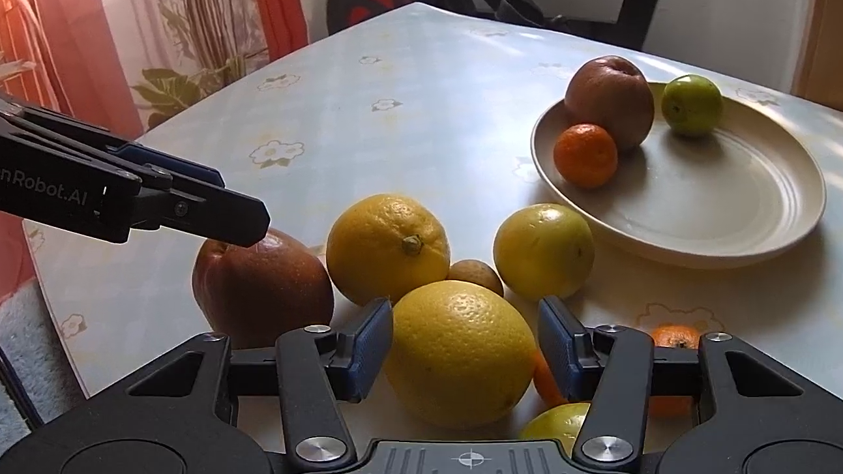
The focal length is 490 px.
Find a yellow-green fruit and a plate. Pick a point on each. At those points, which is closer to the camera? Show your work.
Yellow-green fruit: at (544, 252), depth ≈ 21.1 cm
Plate: at (748, 207), depth ≈ 26.9 cm
Comparison: 21.1 < 26.9
Closer: yellow-green fruit
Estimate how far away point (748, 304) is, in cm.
21.8
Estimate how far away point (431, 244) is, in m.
0.202
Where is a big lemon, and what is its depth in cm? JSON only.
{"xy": [459, 355], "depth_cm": 14.7}
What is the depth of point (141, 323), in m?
0.228
